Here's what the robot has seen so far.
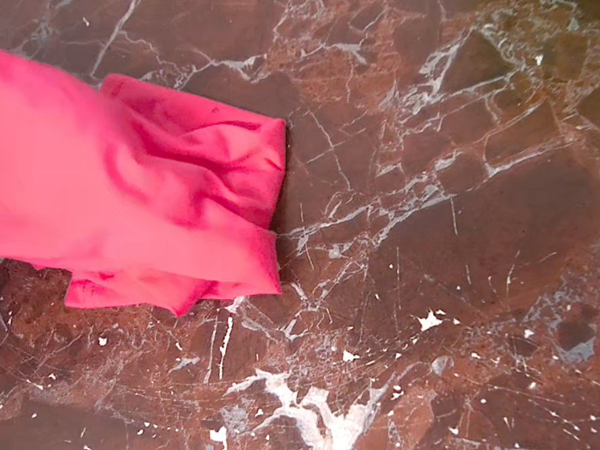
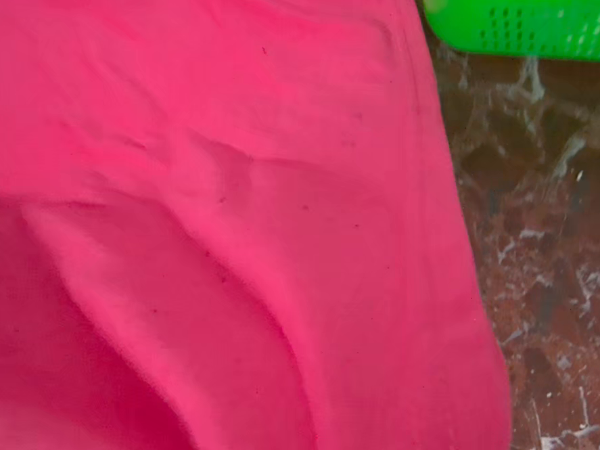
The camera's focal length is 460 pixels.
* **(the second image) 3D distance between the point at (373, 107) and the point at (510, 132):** 0.092 m
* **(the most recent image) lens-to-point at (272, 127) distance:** 0.301 m
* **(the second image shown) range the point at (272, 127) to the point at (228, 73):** 0.048 m
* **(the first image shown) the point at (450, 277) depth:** 0.251 m
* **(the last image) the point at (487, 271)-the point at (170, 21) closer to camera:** The point at (487, 271)
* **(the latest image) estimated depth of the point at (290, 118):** 0.301 m
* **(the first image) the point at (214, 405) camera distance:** 0.277 m
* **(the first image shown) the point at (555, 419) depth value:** 0.210 m
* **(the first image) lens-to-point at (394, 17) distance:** 0.321 m
